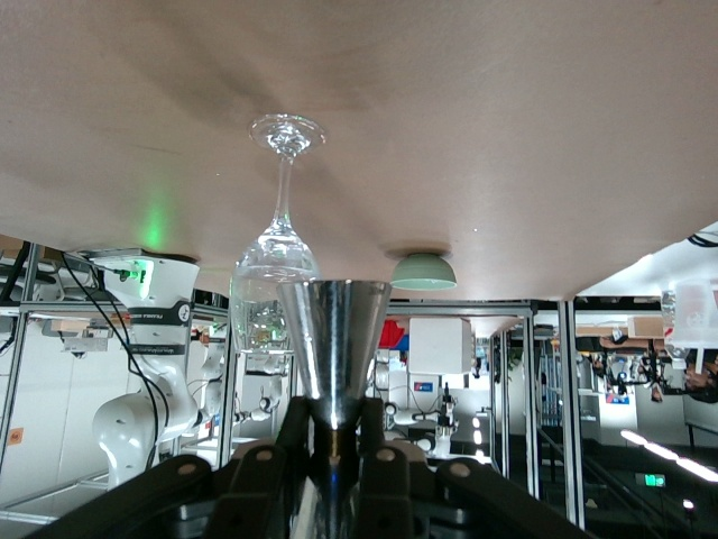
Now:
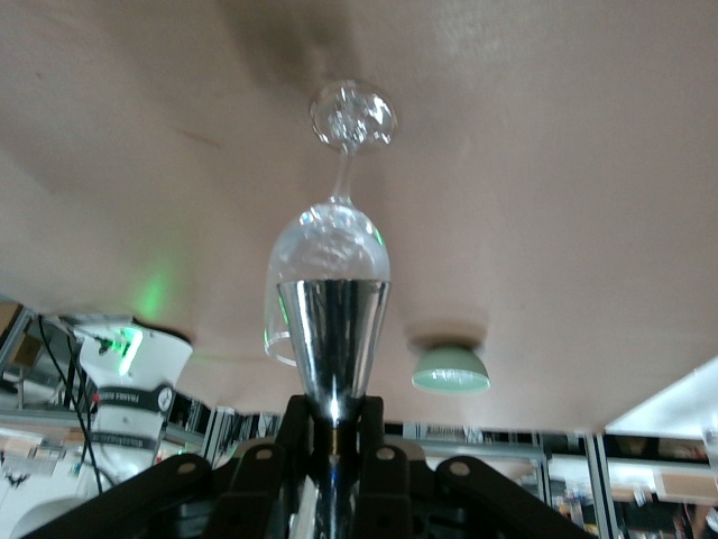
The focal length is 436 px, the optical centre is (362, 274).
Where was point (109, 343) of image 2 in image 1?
[127, 272]
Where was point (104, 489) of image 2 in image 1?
[152, 385]
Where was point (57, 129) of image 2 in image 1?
[36, 149]
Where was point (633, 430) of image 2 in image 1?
[602, 294]
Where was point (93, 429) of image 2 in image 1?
[132, 342]
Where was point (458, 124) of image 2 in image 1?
[379, 133]
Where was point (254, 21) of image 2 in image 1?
[181, 85]
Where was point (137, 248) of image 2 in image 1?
[130, 211]
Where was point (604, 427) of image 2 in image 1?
[575, 295]
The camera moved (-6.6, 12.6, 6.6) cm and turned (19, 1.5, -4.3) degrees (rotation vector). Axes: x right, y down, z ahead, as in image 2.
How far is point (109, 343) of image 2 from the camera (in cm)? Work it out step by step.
Same point in image 1: (127, 272)
Lens distortion: small
With the camera's turn undone = (127, 272) rotated by (-19, -1.5, 4.3) degrees = (95, 403)
Parallax in y = 403 - 343 = 60 px
Pixels from centre = 403 - 274 = 129 px
Depth = (focal length * move down - pixels from centre * move ahead) / parallax = (436 * 12.6 - 129 * 6.6) / 60 = (5493.6 - 851.4) / 60 = 4642.2 / 60 = 77.4 cm
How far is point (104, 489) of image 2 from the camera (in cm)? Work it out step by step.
Same point in image 1: (152, 385)
Lens distortion: small
With the camera's turn undone = (152, 385) rotated by (-19, -1.5, 4.3) degrees = (89, 542)
Parallax in y = 542 - 489 = 53 px
Pixels from centre = 542 - 274 = 268 px
Depth = (focal length * move down - pixels from centre * move ahead) / parallax = (436 * 12.6 - 268 * 6.6) / 53 = (5493.6 - 1768.8) / 53 = 3724.8 / 53 = 70.3 cm
